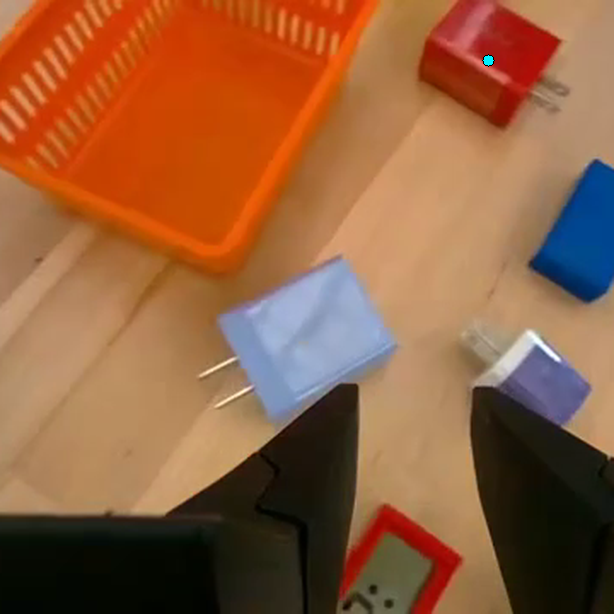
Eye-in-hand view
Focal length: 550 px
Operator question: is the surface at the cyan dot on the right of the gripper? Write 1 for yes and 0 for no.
1
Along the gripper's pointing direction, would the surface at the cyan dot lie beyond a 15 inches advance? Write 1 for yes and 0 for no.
0
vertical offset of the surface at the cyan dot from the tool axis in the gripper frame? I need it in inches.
Up: 3.1 inches
